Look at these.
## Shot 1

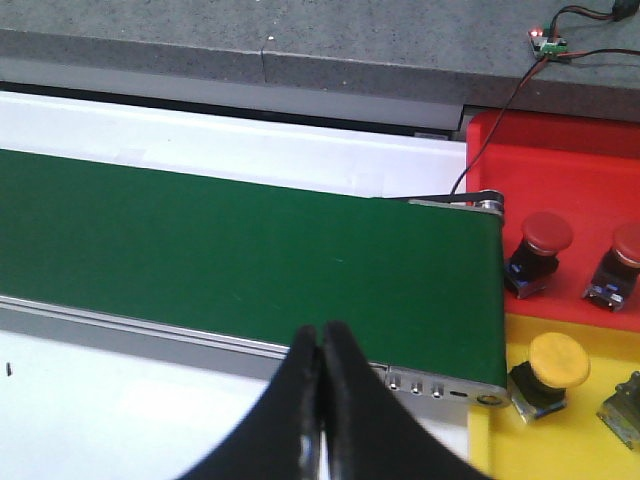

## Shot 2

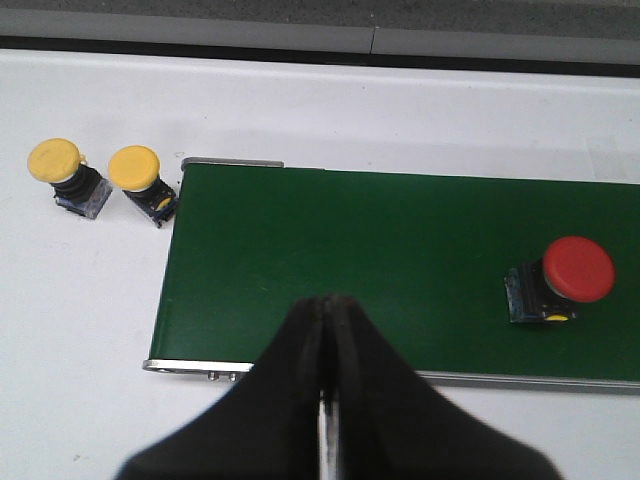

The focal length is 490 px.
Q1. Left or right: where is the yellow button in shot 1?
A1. right

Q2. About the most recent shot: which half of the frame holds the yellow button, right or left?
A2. left

